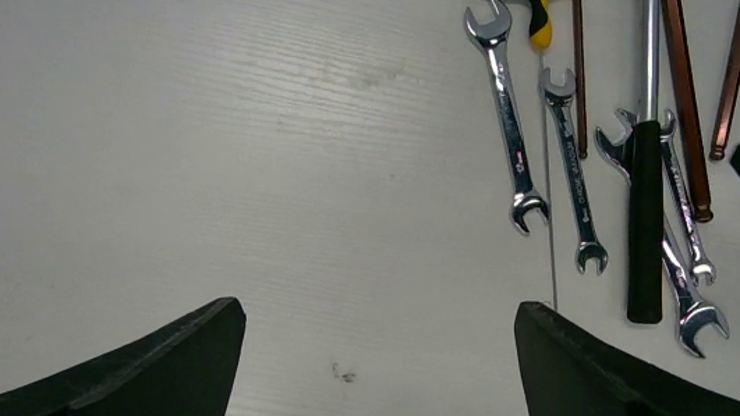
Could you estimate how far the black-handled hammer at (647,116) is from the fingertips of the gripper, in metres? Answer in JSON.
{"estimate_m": 0.274}
